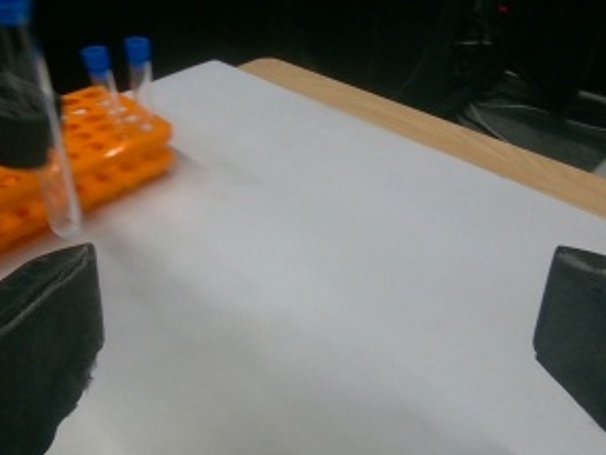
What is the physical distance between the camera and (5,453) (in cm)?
5.7

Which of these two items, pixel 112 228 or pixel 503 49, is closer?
pixel 112 228

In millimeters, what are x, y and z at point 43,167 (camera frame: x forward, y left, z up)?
(168, 99, 23)

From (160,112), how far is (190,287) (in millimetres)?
266

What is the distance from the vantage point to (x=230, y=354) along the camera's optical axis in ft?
0.868

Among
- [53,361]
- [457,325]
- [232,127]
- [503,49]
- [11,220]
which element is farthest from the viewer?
[503,49]

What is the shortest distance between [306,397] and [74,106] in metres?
0.328

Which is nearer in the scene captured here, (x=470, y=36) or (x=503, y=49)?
(x=470, y=36)

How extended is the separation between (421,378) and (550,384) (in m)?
0.070

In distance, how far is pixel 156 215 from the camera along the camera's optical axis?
0.360m

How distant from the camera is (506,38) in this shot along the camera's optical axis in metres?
1.905

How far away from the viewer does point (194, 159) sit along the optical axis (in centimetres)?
42.5

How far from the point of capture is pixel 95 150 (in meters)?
0.348

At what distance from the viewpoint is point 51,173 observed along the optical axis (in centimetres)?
17.2

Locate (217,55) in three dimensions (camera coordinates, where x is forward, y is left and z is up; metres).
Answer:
(1.456, 0.275, 0.548)

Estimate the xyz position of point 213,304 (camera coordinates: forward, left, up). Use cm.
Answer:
(29.3, 5.9, -5.0)

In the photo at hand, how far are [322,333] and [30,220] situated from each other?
22.6 cm

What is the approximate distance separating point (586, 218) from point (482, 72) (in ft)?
5.555

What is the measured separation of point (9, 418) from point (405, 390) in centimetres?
22.4

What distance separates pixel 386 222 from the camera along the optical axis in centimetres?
36.2

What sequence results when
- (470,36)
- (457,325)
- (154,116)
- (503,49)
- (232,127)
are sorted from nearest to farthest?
(457,325), (154,116), (232,127), (470,36), (503,49)

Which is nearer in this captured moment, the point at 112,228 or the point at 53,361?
the point at 53,361

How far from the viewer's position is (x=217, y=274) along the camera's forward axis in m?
0.313
